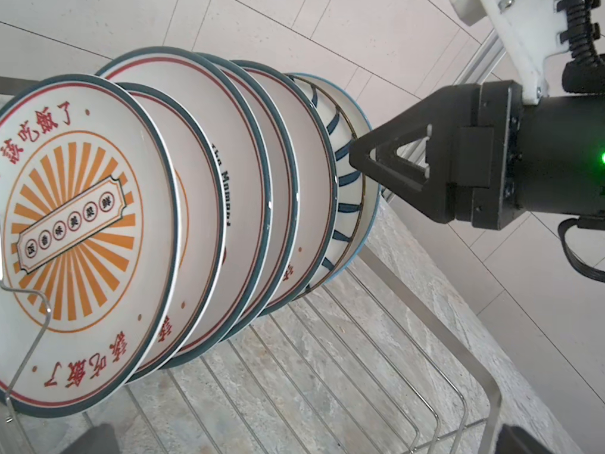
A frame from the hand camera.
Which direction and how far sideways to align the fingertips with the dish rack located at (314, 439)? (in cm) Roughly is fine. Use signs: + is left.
-1
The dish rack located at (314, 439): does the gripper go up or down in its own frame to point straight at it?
down
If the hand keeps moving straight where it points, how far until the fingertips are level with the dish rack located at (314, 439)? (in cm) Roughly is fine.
17
